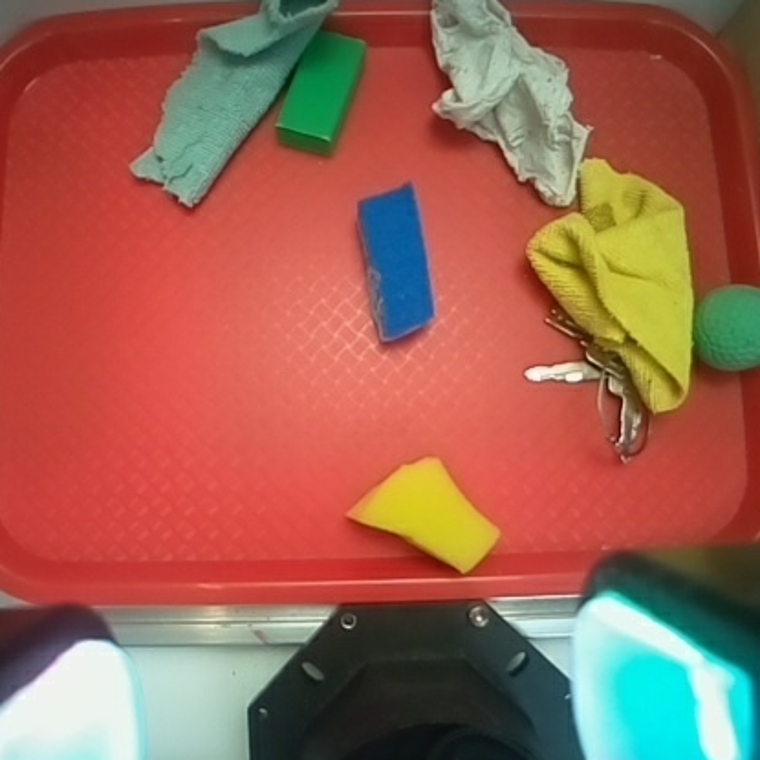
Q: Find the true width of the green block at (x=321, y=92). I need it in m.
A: 0.03 m
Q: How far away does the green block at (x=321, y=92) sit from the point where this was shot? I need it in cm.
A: 29 cm
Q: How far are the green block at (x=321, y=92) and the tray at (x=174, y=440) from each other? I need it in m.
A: 0.18 m
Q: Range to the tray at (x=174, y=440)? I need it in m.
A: 0.28 m
